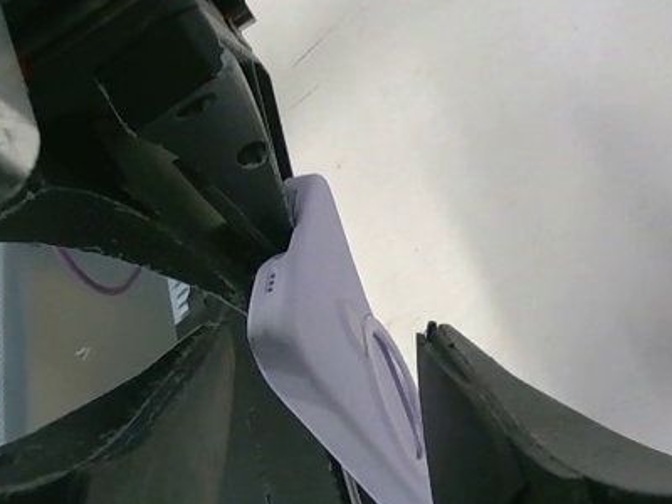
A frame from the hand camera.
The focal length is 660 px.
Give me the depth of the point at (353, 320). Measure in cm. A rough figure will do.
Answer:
Roughly 20 cm.
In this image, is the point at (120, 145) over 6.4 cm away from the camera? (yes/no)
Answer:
Yes.
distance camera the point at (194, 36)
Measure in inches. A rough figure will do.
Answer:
Close to 4 in.
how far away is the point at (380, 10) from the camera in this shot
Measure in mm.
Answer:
It's about 513 mm away.
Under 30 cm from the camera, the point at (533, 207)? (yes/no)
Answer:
No.
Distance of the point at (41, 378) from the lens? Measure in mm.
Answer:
722 mm, roughly.
